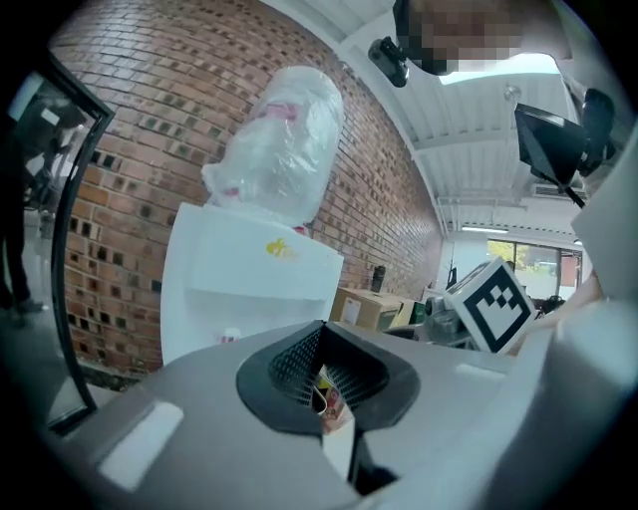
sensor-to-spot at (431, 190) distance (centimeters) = 223.0
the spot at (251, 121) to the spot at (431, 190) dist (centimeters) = 303.4
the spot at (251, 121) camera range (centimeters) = 22.8
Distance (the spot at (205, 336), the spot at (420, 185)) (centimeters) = 258.3
